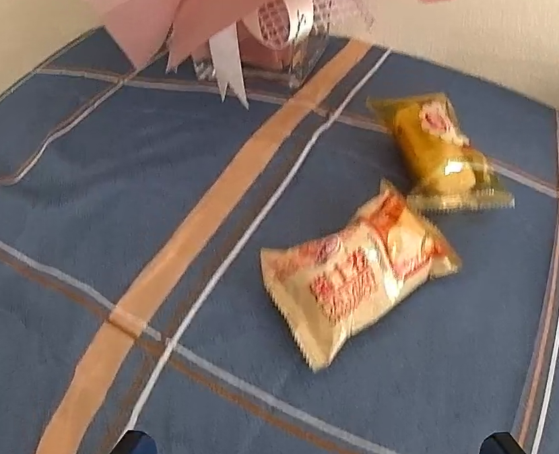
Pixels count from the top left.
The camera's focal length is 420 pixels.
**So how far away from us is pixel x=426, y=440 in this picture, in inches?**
6.7 in.

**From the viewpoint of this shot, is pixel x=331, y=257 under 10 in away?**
Yes

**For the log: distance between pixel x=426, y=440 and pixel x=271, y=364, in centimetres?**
approx 8.7 cm

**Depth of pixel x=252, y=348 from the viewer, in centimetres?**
I'd say 20.6 cm.

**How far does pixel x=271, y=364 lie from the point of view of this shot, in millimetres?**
About 200 mm.

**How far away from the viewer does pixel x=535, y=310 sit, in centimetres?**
Its depth is about 21.1 cm.

